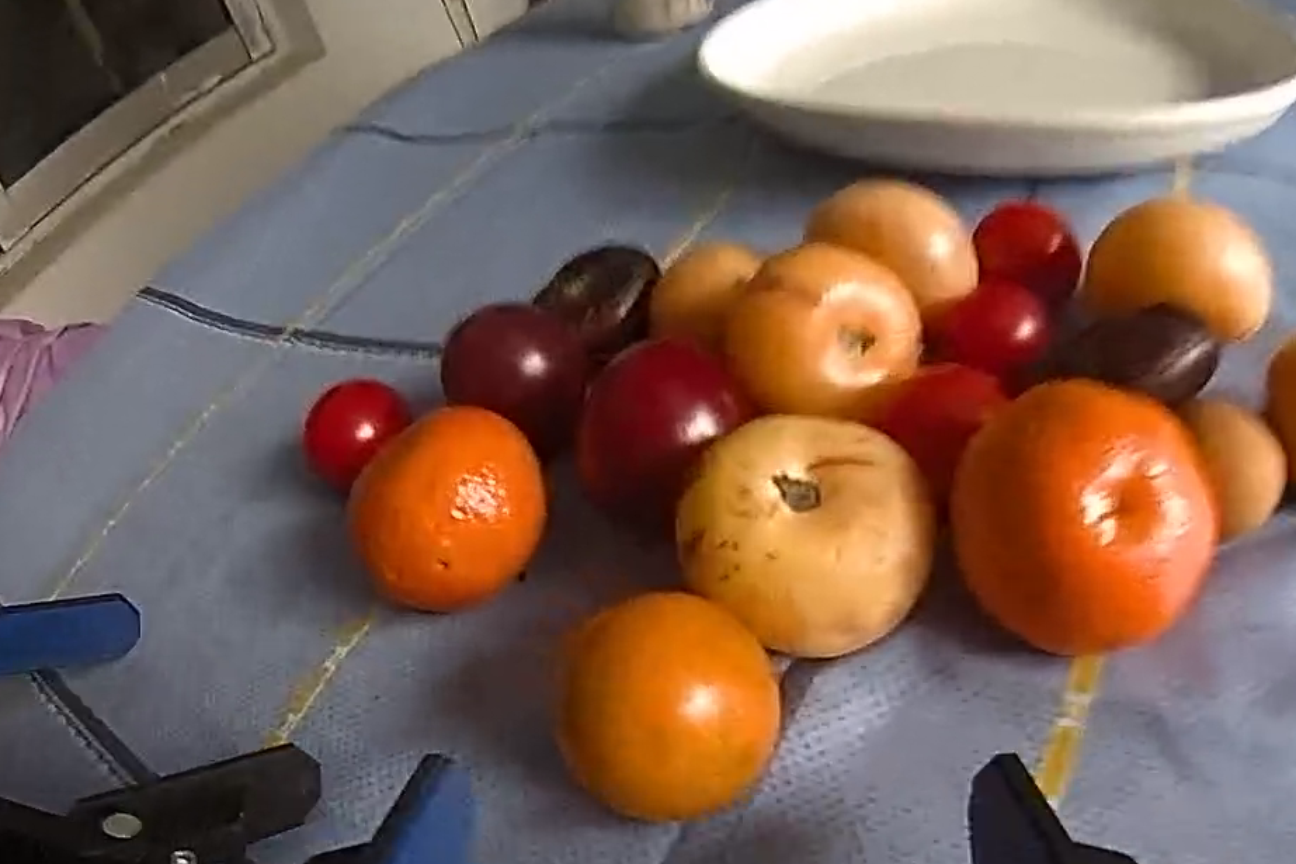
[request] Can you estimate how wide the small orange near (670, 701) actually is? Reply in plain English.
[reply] Side to side, the width of the small orange near (670, 701) is about 3.8 centimetres.
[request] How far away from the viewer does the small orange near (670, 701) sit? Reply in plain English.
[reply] As far as I can tell, the small orange near (670, 701) is 13.5 centimetres from the camera.
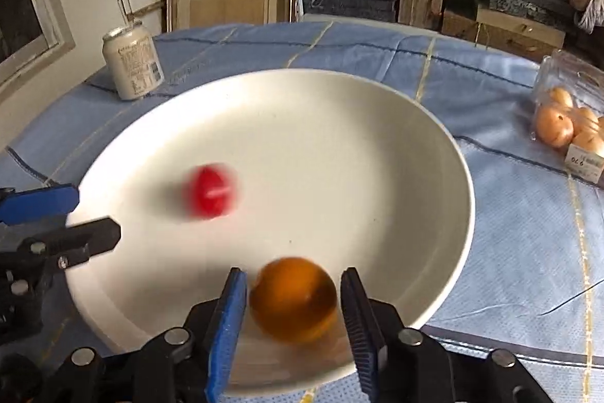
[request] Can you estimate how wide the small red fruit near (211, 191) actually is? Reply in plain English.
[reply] Side to side, the width of the small red fruit near (211, 191) is about 2.9 centimetres.
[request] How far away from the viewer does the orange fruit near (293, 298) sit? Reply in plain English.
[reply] As far as I can tell, the orange fruit near (293, 298) is 11.6 centimetres from the camera.
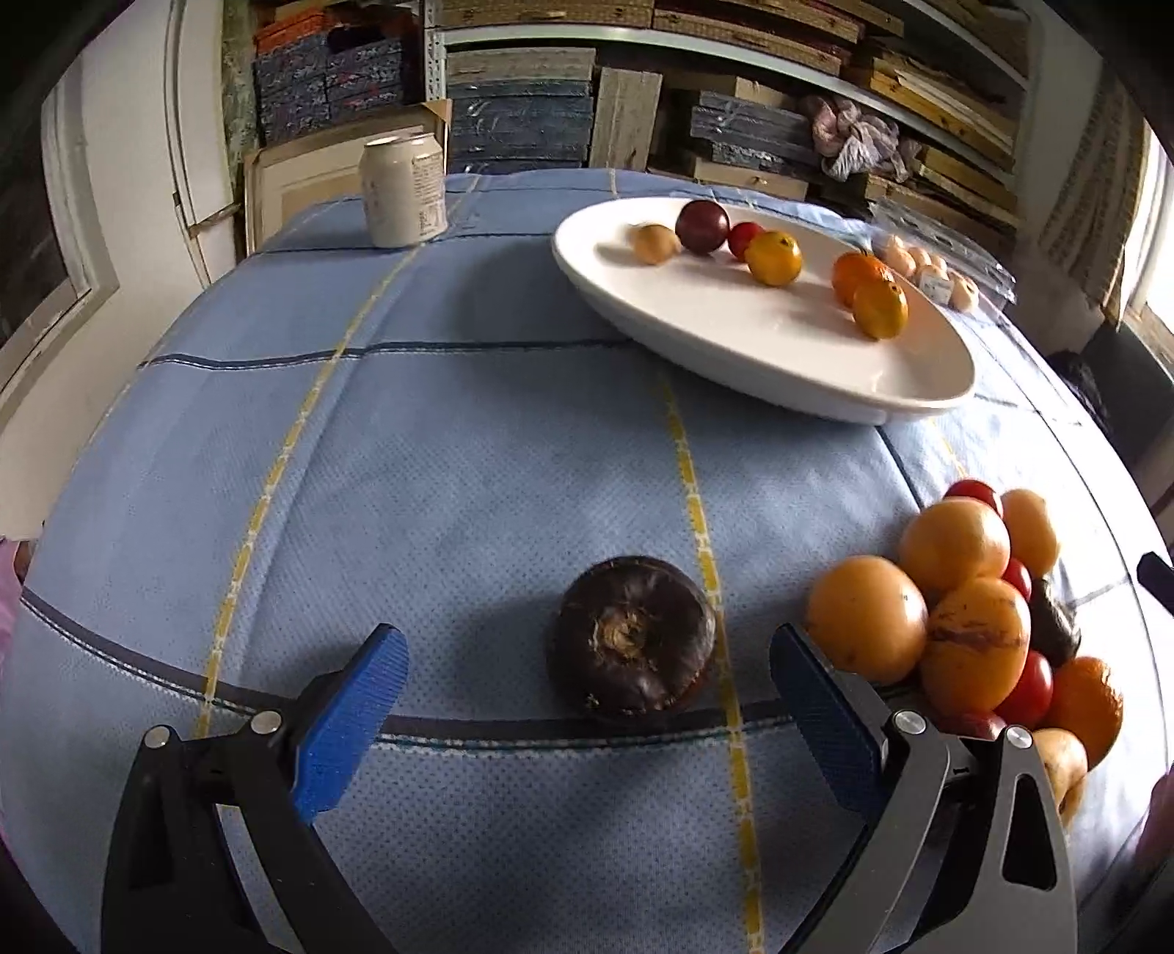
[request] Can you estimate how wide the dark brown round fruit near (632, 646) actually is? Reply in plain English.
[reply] Side to side, the width of the dark brown round fruit near (632, 646) is about 3.7 centimetres.
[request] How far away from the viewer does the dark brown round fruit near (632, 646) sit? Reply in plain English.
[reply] As far as I can tell, the dark brown round fruit near (632, 646) is 10.0 centimetres from the camera.
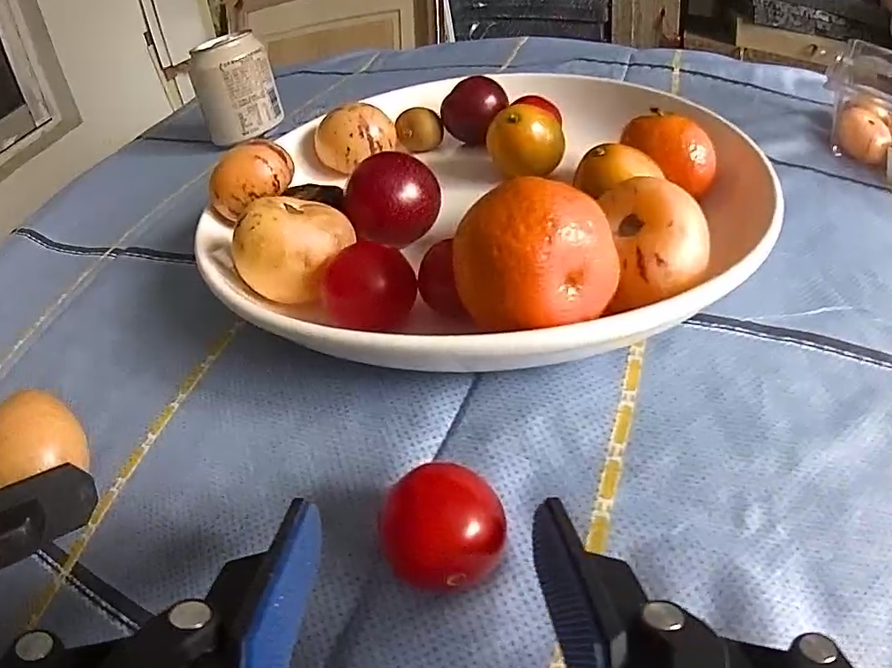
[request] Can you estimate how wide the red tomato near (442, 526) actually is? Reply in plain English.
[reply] Side to side, the width of the red tomato near (442, 526) is about 3.0 centimetres.
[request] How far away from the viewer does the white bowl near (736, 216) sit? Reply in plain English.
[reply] As far as I can tell, the white bowl near (736, 216) is 18.3 centimetres from the camera.
